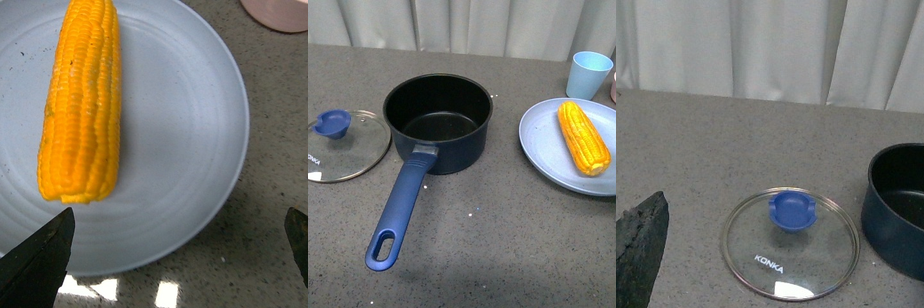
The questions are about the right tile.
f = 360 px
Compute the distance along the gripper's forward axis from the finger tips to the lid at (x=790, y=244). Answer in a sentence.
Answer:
Only counting the approach direction, the lid at (x=790, y=244) is forward of the fingertip plane by 23.4 centimetres.
